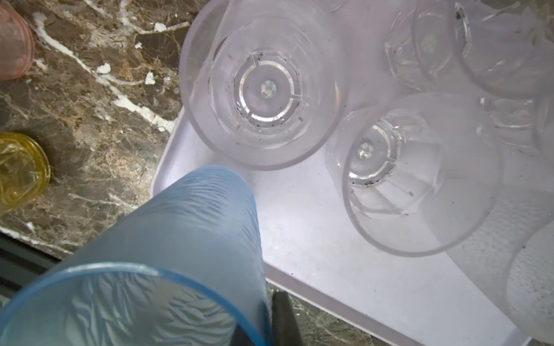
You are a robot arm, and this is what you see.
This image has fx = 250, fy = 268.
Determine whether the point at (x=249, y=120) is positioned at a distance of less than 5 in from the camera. No
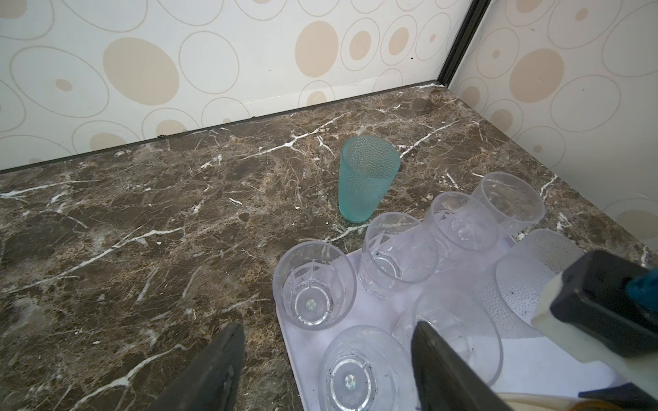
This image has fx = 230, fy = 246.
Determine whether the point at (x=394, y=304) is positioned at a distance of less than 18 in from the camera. Yes
